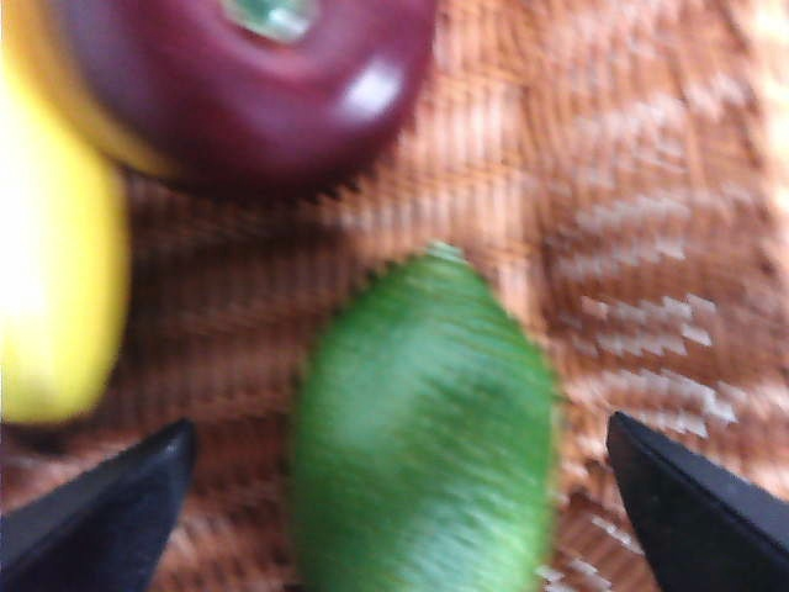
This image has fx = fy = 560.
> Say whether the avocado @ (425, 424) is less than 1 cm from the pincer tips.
no
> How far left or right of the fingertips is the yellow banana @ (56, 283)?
Around 6.2 cm to the left.
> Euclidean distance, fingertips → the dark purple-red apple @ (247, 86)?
7.7 cm away.
